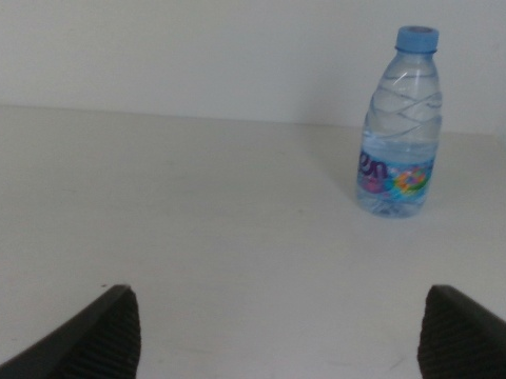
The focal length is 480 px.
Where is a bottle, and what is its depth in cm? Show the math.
Position in the image: (403, 133)
Edges: (389, 216), (416, 26)
Size in pixels = √((416 - 389)² + (216 - 26)²) = 192 px
Actual size ≈ 16.3 cm
Distance = focal length · actual size / size in pixels = 480 · 16.3 / 192 = 40.8 cm
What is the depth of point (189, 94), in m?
0.638
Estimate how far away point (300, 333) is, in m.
0.320
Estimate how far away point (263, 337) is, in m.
0.317
